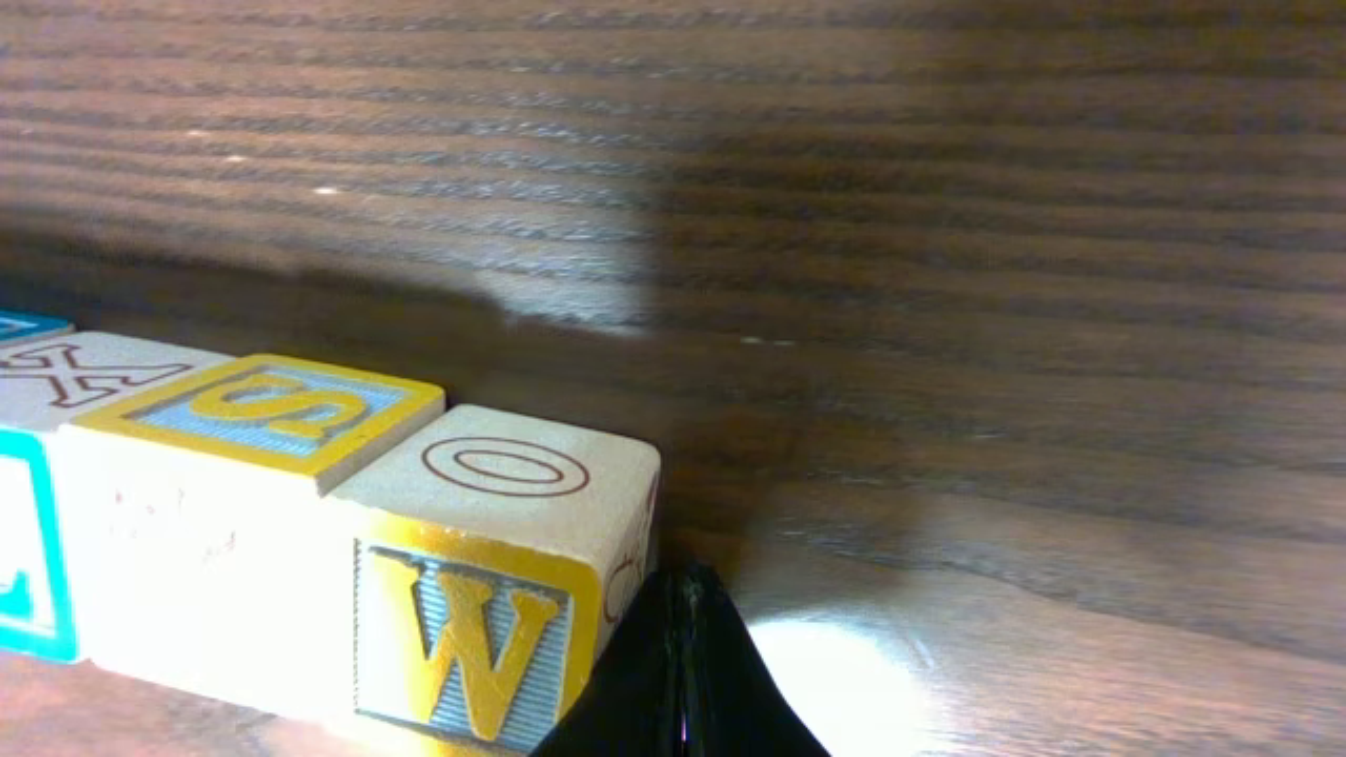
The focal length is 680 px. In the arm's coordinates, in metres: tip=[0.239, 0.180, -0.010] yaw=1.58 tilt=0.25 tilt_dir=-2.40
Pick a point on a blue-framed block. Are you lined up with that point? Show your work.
Blue-framed block: at (38, 638)
Where the gripper would land: (669, 611)
Gap right in the image ≈ -0.069 m
Gap up in the image ≈ 0.008 m (measured parallel to the ground, though from here the point appears below the landing spot)
Image right, in the arm's axes = (cos(yaw), sin(yaw)) = (cos(1.58), sin(1.58)) = (-0.009, 1.000)
Image up, in the arm's axes = (-sin(yaw), cos(yaw)) = (-1.000, -0.009)
Move = gap right × image right + gap up × image up = -0.069 × (-0.009, 1.000) + 0.008 × (-1.000, -0.009) = (-0.007, -0.069) m
Target = tip + move = (0.239, 0.180) + (-0.007, -0.069) = (0.232, 0.111) m
Length of the move = √((-0.007)² + (-0.069)²) = 0.069 m
Lined up (within 0.02 m)? 0.069 ≥ 0.02, so no
